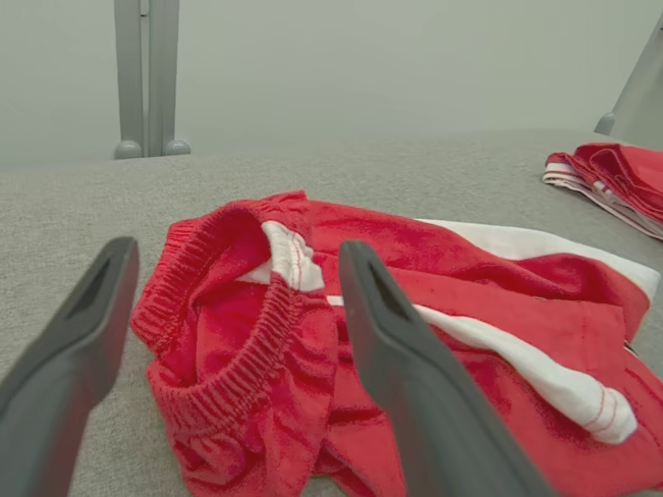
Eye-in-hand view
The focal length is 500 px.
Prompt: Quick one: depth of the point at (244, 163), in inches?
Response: ~16.0in

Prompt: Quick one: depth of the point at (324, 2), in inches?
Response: ~26.8in

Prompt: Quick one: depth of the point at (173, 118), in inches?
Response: ~26.4in

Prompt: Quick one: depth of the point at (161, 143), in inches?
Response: ~27.0in

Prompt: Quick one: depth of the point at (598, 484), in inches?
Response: ~8.0in

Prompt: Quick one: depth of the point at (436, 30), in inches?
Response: ~31.6in

